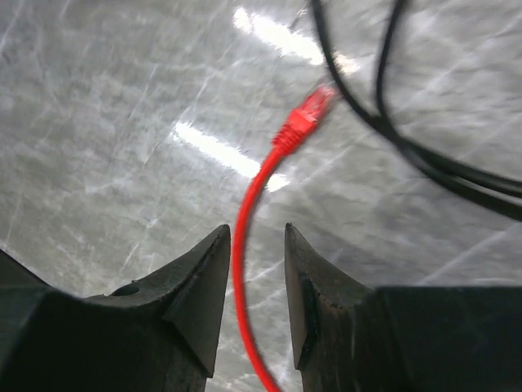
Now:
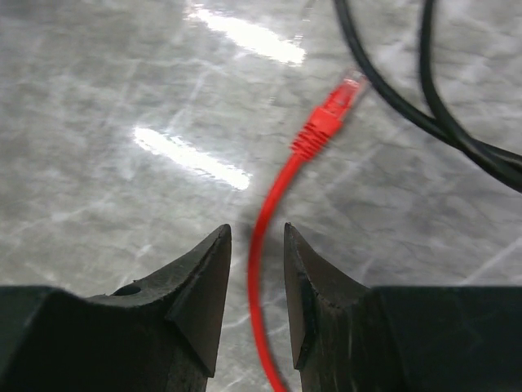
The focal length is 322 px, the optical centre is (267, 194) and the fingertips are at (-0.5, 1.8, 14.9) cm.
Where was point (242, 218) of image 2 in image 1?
[231, 202]
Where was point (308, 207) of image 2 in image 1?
[287, 196]
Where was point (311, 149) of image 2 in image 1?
[289, 145]
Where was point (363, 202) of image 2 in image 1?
[336, 195]
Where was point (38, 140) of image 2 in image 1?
[80, 126]
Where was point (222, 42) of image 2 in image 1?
[225, 52]
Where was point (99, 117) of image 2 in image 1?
[126, 110]
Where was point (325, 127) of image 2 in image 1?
[300, 127]
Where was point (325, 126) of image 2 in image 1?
[301, 125]
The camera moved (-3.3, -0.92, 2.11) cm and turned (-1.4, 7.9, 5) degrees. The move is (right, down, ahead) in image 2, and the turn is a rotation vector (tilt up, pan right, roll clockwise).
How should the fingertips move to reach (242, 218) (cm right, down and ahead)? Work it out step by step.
In image 1: (231, 202)
Lens distortion: small
Without the rotation = (231, 202) rotated by (1.4, -7.9, -5) degrees = (186, 199)
Shift in x = 186 - 242 = -56 px
Pixels from centre = 186 - 267 = -81 px
Depth = (focal length * move right - pixels from centre * move ahead) / shift = (322 * (-3.3) - (-81) * 2.11) / (-56) = (-1062.6 - (-170.91)) / (-56) = -891.69 / (-56) = 15.9 cm
Right of the camera = (x - centre x) * depth / focal length = (242 - 267) * 15.9 / 322 = -1.2 cm
Down from the camera = (y - centre y) * depth / focal length = (218 - 194) * 15.9 / 322 = 1.2 cm
From the fingertips = (right, down, depth) - fingertips = (-1.2, 1.2, 15.9) - (-0.5, 1.8, 14.9) = (-0.7, -0.6, 1.0) cm
Between the fingers? maybe
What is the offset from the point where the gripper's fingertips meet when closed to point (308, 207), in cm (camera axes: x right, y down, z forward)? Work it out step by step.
In image 1: (287, 196)
Lens distortion: small
Without the rotation = (287, 196) rotated by (1.4, -7.9, -5) degrees = (242, 188)
Shift in x = 242 - 308 = -66 px
Pixels from centre = 242 - 267 = -25 px
Depth = (focal length * move right - pixels from centre * move ahead) / shift = (322 * (-3.3) - (-25) * 2.11) / (-66) = (-1062.6 - (-52.75)) / (-66) = -1009.85 / (-66) = 15.3 cm
Right of the camera = (x - centre x) * depth / focal length = (308 - 267) * 15.3 / 322 = 1.9 cm
Down from the camera = (y - centre y) * depth / focal length = (207 - 194) * 15.3 / 322 = 0.6 cm
From the fingertips = (right, down, depth) - fingertips = (1.9, 0.6, 15.3) - (-0.5, 1.8, 14.9) = (2.4, -1.2, 0.4) cm
Between the fingers? maybe
